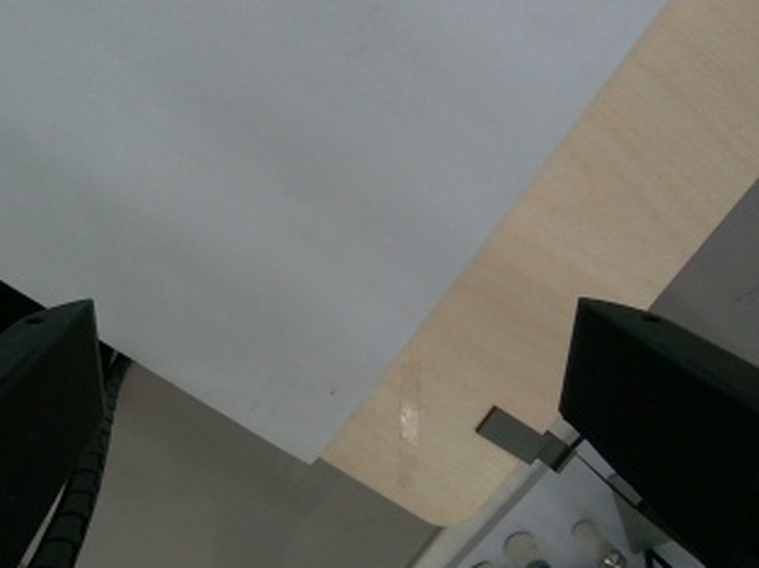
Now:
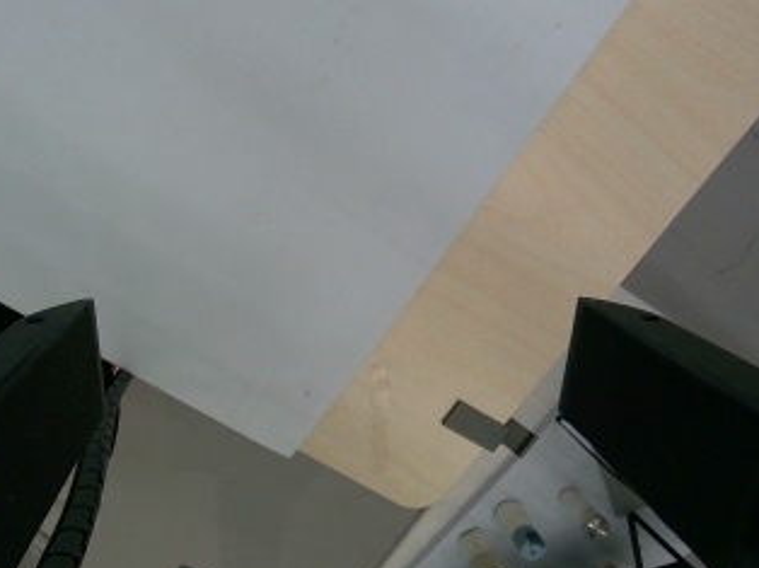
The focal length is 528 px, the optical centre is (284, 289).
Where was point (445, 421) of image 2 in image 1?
[480, 429]
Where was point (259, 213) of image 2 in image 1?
[287, 191]
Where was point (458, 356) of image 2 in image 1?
[494, 357]
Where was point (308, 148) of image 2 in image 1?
[342, 121]
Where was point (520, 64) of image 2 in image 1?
[571, 36]
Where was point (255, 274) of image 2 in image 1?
[280, 257]
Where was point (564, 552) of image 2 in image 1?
out of view
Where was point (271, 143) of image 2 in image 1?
[303, 114]
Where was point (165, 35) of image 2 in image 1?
out of view
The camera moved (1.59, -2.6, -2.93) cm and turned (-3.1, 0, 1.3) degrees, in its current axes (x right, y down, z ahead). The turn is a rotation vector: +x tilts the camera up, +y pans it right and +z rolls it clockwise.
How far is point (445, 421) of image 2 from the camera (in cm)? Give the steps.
In image 1: (480, 429)
Lens distortion: small
With the camera's turn undone = (480, 429) rotated by (3.1, 0, -1.3) degrees = (480, 394)
Parallax in x = 480 - 445 = 35 px
Pixels from centre = 480 - 284 = 196 px
Depth = (focal length * move right - pixels from centre * move ahead) / parallax = (528 * 1.59 - 196 * (-2.93)) / 35 = (839.52 - (-574.28)) / 35 = 1413.8 / 35 = 40.4 cm
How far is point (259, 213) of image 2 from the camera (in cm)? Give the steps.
In image 1: (287, 191)
Lens distortion: small
With the camera's turn undone = (287, 191) rotated by (3.1, 0, -1.3) degrees = (284, 161)
Parallax in y = 161 - 213 = -52 px
Pixels from centre = 161 - 289 = -128 px
Depth = (focal length * move down - pixels from centre * move ahead) / parallax = (528 * (-2.6) - (-128) * (-2.93)) / (-52) = (-1372.8 - 375.04) / (-52) = -1747.84 / (-52) = 33.6 cm
